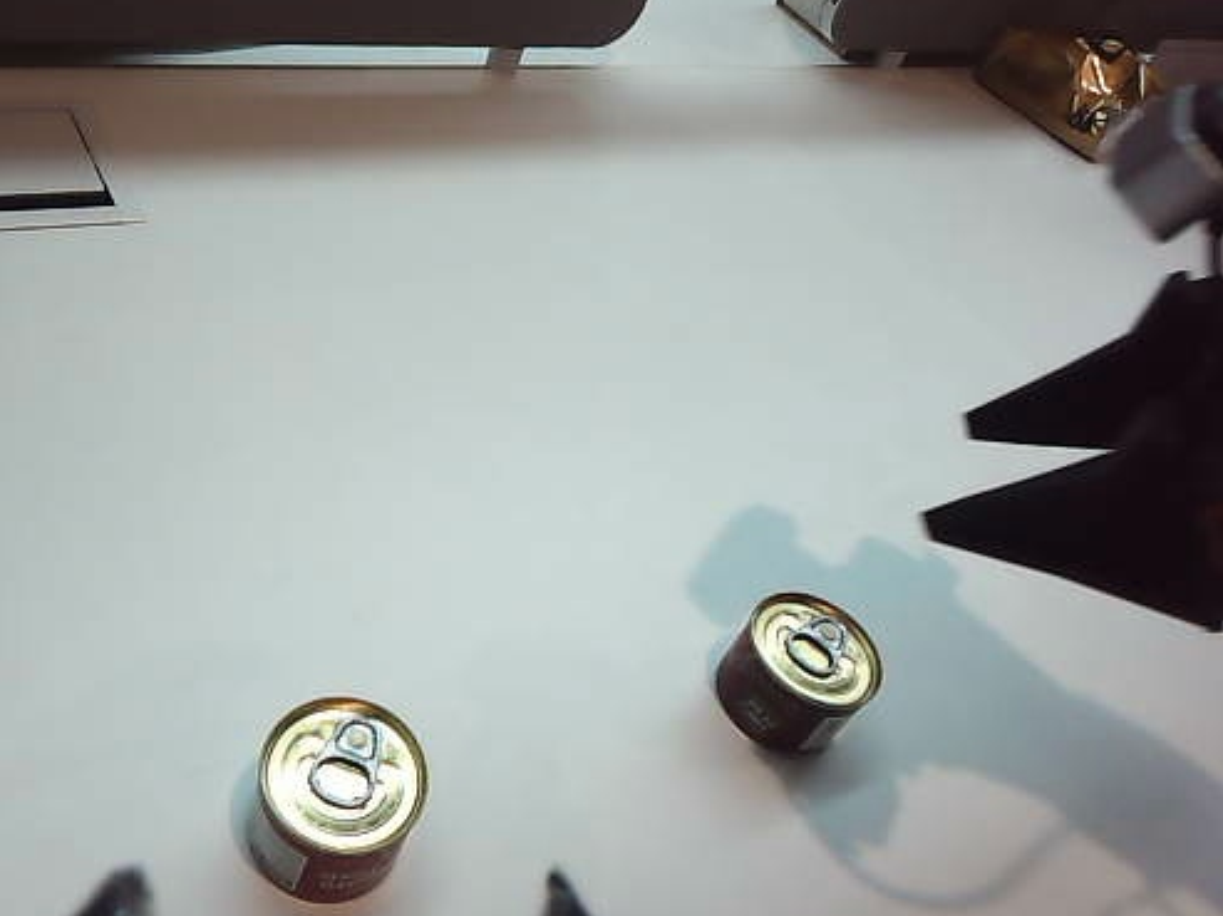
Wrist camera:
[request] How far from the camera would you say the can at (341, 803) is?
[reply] About 34.8 cm.
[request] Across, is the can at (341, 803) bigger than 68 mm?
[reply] no
